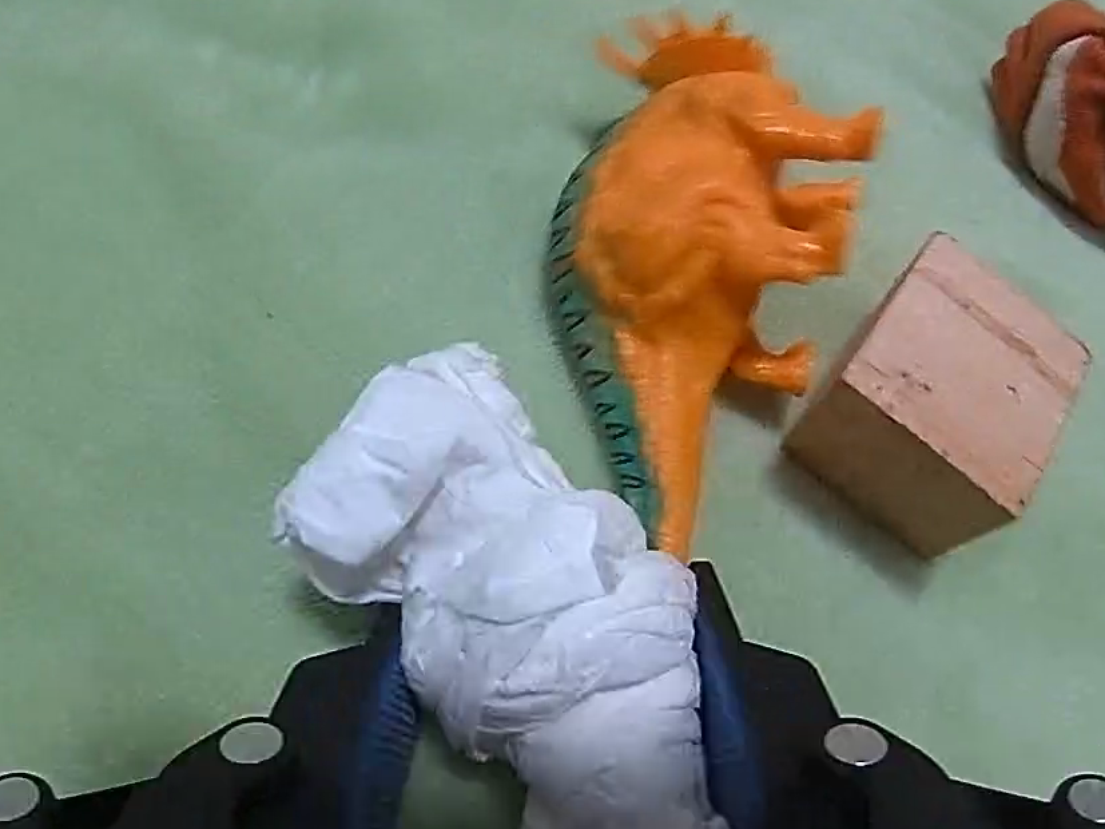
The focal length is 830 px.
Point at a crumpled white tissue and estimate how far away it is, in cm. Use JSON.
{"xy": [540, 637], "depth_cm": 9.4}
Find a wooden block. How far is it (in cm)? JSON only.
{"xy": [941, 396], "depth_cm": 11.4}
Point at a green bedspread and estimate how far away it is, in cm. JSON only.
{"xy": [86, 62], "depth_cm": 16.3}
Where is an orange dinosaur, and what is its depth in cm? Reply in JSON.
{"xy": [687, 249], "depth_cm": 12.5}
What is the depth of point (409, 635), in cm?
9.9
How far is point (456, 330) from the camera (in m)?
0.139
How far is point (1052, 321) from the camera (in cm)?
11.9
